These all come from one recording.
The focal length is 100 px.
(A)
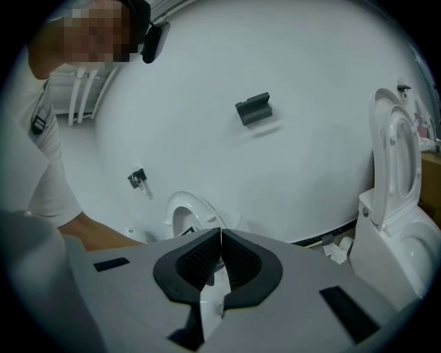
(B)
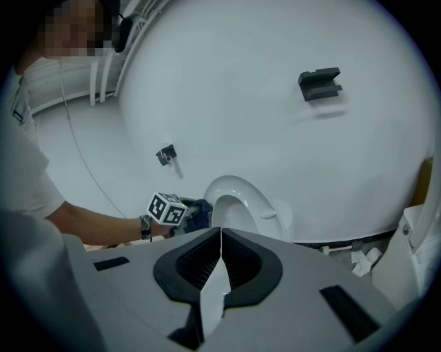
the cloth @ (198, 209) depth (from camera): 0.372 meters.
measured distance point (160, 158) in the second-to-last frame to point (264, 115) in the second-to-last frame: 0.782 meters.
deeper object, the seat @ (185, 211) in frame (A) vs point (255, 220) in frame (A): Point (255, 220) in frame (A).
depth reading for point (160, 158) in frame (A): 0.745 meters.
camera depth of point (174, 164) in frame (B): 0.925 meters.
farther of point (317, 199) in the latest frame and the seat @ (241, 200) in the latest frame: Point (317, 199) in the latest frame.
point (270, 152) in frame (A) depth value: 0.538 meters.
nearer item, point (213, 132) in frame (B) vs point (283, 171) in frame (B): Point (283, 171) in frame (B).
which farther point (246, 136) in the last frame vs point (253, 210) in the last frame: Point (246, 136) in the last frame.
